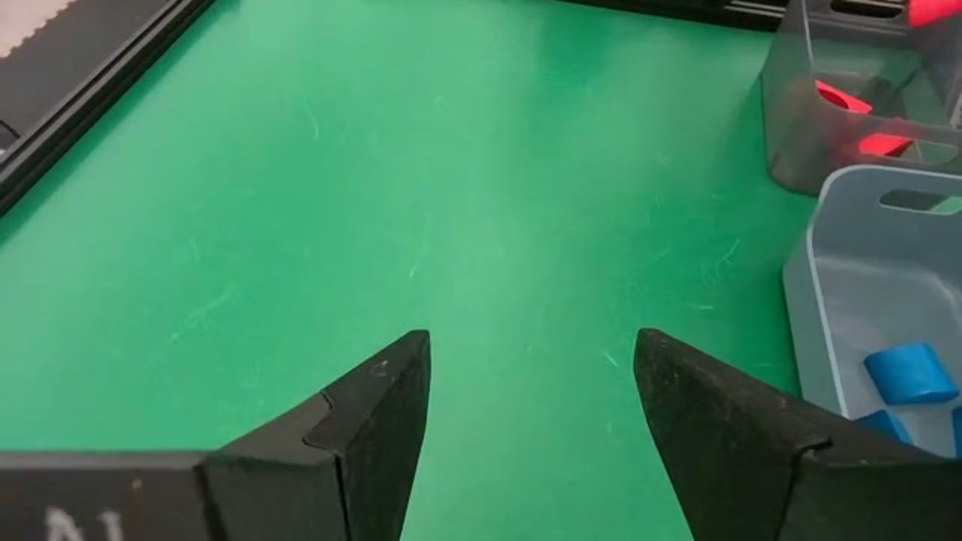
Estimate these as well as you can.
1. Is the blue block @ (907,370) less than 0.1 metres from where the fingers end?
no
